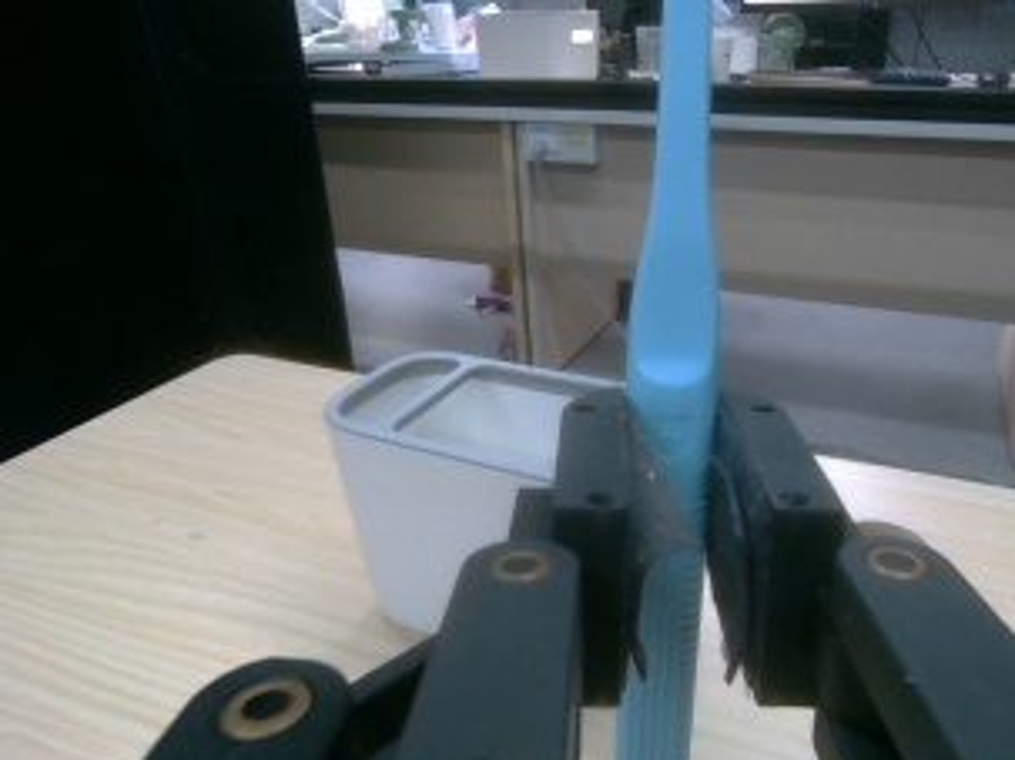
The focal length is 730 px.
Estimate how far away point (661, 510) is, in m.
0.085
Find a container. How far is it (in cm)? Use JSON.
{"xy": [443, 416], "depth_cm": 32.8}
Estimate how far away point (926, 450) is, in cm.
167.8
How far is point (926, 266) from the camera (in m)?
1.437
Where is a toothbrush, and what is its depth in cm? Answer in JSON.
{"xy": [674, 326], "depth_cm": 9.5}
